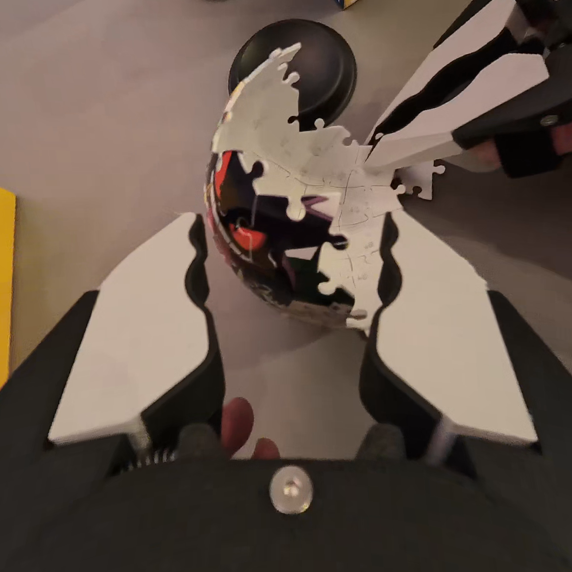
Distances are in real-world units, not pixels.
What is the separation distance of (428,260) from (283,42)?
0.212 meters

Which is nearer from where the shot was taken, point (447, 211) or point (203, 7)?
point (447, 211)

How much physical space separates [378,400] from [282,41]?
0.812 feet

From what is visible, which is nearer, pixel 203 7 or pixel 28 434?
pixel 28 434

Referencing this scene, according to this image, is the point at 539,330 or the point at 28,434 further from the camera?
the point at 539,330

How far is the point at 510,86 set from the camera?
13.7 centimetres

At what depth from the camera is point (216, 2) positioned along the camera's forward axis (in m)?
0.251

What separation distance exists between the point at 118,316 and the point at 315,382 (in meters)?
0.161

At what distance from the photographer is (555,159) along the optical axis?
0.508 feet

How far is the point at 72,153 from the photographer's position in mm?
266

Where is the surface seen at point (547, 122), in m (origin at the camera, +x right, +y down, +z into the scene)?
(0.103, -0.065, 0.131)

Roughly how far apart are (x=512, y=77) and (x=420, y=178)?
84mm

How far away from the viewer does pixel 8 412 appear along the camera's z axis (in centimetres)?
6.7

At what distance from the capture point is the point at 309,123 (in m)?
0.230

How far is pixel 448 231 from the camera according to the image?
0.216 m

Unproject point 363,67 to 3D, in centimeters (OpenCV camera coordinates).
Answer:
(5.5, -15.4, 23.0)

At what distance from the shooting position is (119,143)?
0.259 meters

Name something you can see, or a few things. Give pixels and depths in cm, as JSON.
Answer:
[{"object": "grey table", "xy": [75, 92], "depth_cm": 26.8}, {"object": "half-built puzzle ball", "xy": [292, 207], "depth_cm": 11.3}, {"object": "black round stand", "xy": [310, 64], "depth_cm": 22.4}]
